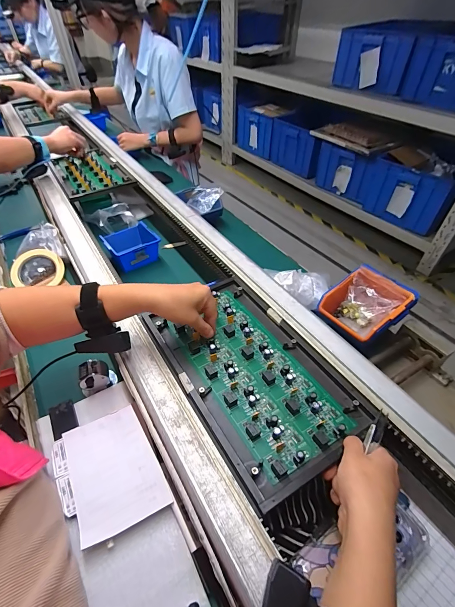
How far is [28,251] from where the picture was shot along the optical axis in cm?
66.5

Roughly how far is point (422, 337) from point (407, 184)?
1678 millimetres

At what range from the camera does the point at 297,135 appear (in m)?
2.528

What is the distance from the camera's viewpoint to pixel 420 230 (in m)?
1.935

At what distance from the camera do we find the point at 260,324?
1.634 ft

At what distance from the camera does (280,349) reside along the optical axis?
45.9cm

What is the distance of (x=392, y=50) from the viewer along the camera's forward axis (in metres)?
1.768

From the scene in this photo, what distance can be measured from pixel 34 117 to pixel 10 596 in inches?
77.76

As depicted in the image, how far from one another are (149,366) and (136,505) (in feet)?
0.553

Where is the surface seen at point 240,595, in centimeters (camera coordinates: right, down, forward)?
(1.1, 26.0, 24.9)

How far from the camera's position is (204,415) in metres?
0.367

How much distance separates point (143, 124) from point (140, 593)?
152.0cm

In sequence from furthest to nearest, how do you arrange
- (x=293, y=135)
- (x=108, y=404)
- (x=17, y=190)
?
(x=293, y=135), (x=17, y=190), (x=108, y=404)

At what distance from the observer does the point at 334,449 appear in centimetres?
34.5

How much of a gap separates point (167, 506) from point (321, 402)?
229 mm

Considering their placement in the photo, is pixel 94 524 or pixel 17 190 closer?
pixel 94 524

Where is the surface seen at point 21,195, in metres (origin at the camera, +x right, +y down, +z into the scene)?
(-0.710, -0.362, 1.033)

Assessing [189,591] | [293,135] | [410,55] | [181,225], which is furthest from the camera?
[293,135]

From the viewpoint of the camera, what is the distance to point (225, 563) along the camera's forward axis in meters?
0.262

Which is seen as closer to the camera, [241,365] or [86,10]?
[241,365]

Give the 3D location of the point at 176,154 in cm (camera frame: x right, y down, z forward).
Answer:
(-22.3, -61.8, 132.4)

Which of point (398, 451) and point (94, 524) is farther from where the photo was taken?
point (398, 451)

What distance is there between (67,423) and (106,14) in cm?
129.3
